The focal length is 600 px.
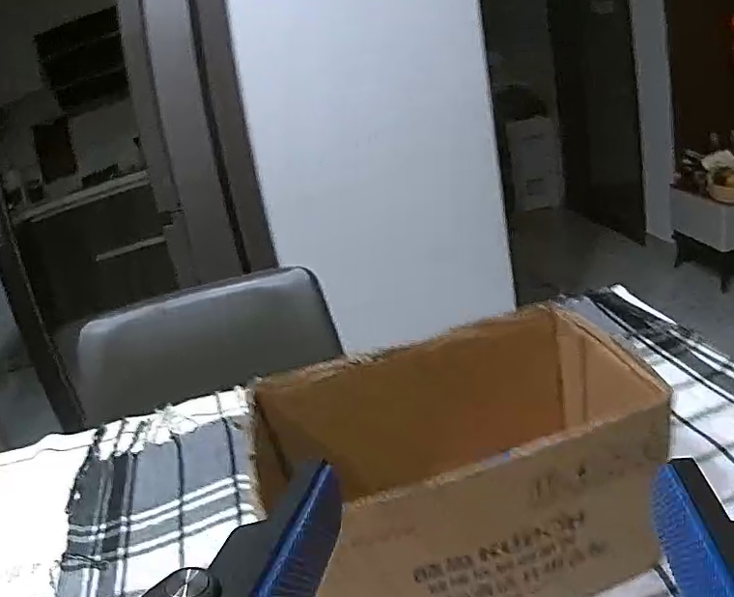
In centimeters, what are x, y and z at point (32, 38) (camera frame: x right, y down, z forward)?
(-210.1, -152.4, 292.8)

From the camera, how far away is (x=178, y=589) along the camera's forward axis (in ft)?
0.265

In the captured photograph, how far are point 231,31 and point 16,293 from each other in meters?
0.904

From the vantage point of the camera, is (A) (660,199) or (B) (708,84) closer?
(B) (708,84)

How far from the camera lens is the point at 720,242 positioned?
2053 mm

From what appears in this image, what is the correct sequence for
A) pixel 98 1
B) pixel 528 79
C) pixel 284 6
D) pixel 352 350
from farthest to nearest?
pixel 528 79 → pixel 98 1 → pixel 352 350 → pixel 284 6

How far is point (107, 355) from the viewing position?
0.755 meters

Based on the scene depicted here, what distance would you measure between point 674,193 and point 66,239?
3261mm

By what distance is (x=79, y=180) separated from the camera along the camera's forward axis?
344.8 centimetres

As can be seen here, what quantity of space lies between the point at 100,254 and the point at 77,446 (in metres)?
2.899

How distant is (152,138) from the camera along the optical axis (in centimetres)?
155.1

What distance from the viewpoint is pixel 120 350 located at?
2.483 feet

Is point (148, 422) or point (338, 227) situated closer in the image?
point (148, 422)

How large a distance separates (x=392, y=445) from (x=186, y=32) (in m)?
1.262

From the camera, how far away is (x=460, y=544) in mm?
288

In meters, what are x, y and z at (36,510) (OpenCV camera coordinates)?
(-0.386, 0.227, 0.567)

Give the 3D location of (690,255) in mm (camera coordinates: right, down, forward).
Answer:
(1438, -204, 2382)

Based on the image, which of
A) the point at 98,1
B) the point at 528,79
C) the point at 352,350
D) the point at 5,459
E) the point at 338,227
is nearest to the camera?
the point at 5,459

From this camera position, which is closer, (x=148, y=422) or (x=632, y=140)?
(x=148, y=422)

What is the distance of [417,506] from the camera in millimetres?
273

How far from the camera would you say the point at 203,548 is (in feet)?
1.552

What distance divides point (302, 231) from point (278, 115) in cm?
28.8

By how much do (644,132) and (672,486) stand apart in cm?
282.8
